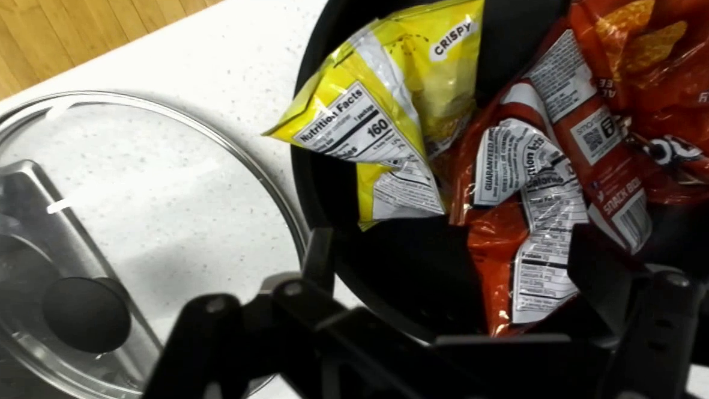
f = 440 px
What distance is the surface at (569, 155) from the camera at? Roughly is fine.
Roughly 23 centimetres from the viewpoint.
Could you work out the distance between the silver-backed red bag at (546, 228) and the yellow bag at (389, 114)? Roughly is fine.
approx 10 centimetres
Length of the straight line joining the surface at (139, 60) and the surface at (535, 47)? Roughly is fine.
About 26 centimetres, straight-line.
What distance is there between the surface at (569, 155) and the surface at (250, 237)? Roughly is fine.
23 centimetres or so.
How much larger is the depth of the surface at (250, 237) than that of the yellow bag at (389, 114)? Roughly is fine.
Approximately 13 centimetres.
